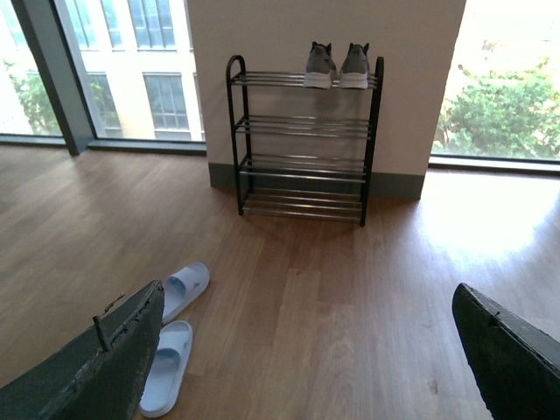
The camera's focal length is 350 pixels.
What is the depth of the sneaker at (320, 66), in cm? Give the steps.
Physical size: about 11.5 cm
Endpoints: (318, 87), (323, 46)
Size in pixels = sqrt((323 - 318)^2 + (87 - 46)^2) = 41 px
Depth = focal length * physical size / size in pixels = 350 * 11.5 / 41 = 98.2 cm
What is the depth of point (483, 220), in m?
1.219
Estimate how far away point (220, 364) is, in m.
0.763
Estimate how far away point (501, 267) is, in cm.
102.0
